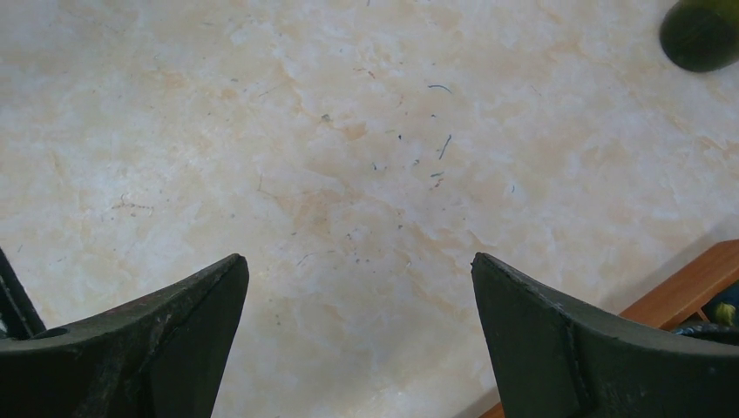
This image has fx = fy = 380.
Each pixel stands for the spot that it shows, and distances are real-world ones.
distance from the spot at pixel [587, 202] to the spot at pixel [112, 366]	13.3 inches.
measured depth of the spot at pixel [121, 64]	12.6 inches.
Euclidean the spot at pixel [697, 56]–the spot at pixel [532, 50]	5.5 inches.
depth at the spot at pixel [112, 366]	2.7 inches.
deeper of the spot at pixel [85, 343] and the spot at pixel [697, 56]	The spot at pixel [697, 56].
